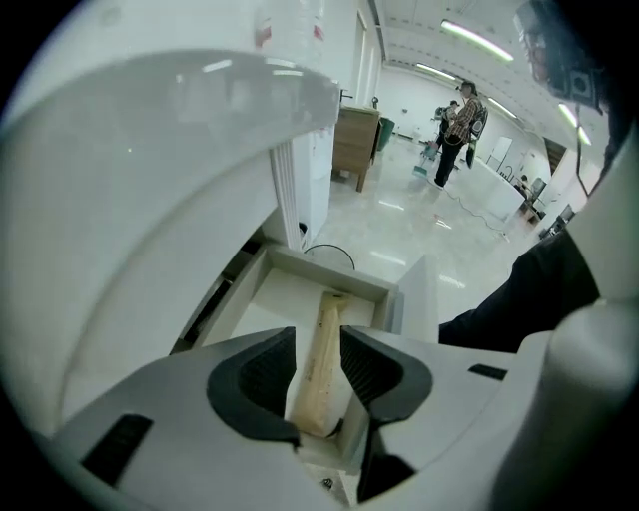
Give me the range from the camera to the point at <353, 180>.

roughly 1.63 m

depth of the point at <384, 215>

roughly 1.27 m

Estimate the real-world distance between the point at <298, 310> and the open drawer at <290, 267>.

roughly 0.07 m

What is the distance between the camera and the open drawer at <290, 267>?

roughly 0.26 m

